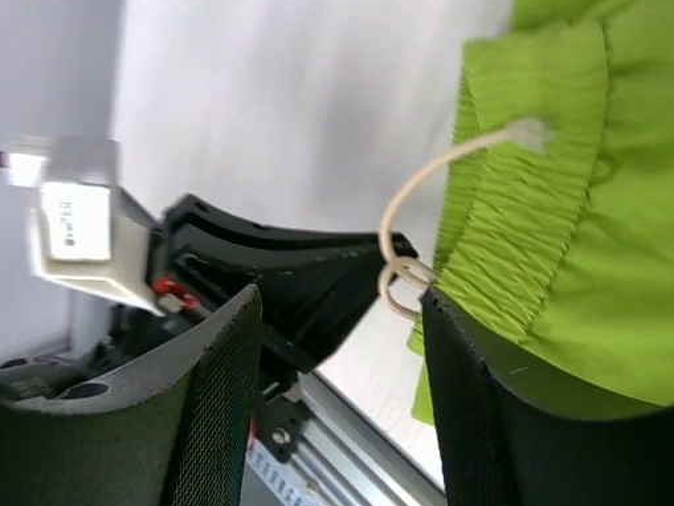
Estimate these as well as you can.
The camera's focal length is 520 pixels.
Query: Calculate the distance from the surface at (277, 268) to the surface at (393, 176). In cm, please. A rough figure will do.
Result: Estimated: 12 centimetres.
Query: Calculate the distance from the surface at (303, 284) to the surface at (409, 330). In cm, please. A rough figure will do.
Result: Estimated: 12 centimetres.
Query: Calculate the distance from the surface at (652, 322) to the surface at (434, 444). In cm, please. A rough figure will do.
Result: Estimated: 19 centimetres.
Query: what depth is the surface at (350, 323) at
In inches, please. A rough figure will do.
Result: The surface at (350, 323) sits about 11 inches away.
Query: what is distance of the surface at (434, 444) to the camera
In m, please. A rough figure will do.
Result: About 0.35 metres.
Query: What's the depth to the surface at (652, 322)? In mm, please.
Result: 211 millimetres.
